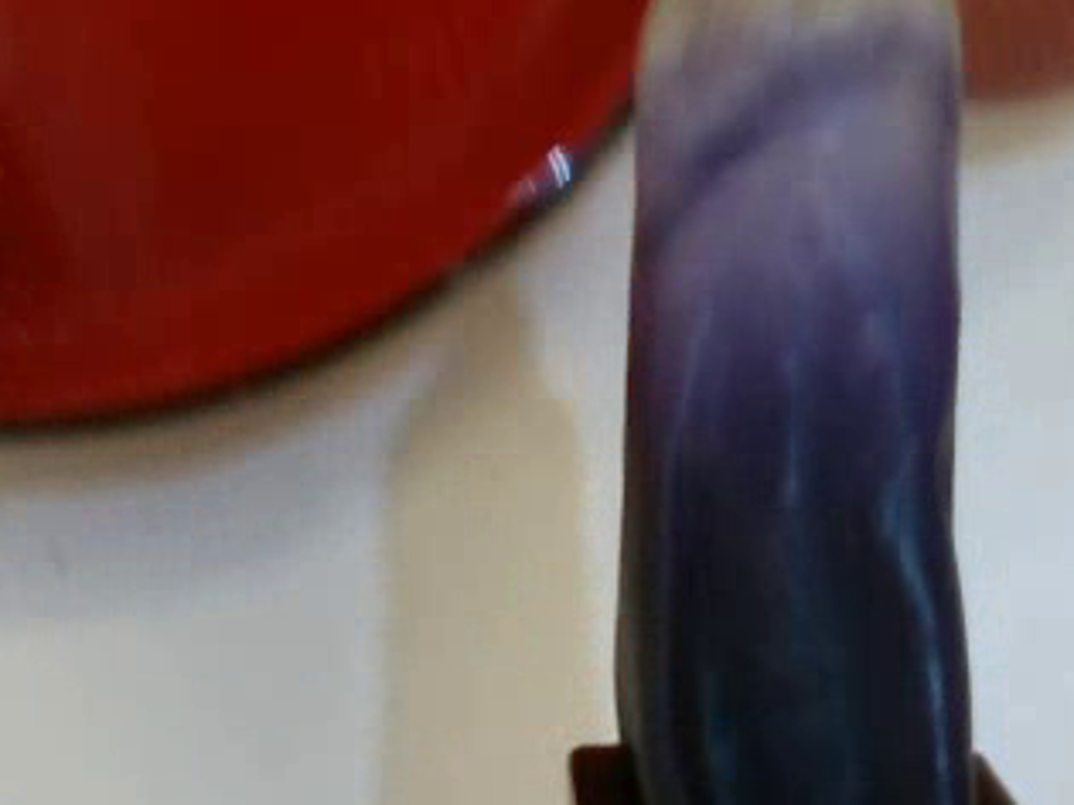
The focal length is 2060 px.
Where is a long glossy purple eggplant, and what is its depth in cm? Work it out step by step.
Location: (792, 595)
Opposite edges: (630, 442), (954, 434)
Span in pixels = sqrt((954 - 630)^2 + (442 - 434)^2) = 324 px
Real span: about 2.5 cm
Distance from the camera = focal length * real span / span in pixels = 2060 * 2.5 / 324 = 15.9 cm
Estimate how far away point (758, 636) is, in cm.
15.3
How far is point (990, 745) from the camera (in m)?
0.326
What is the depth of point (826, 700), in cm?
15.1
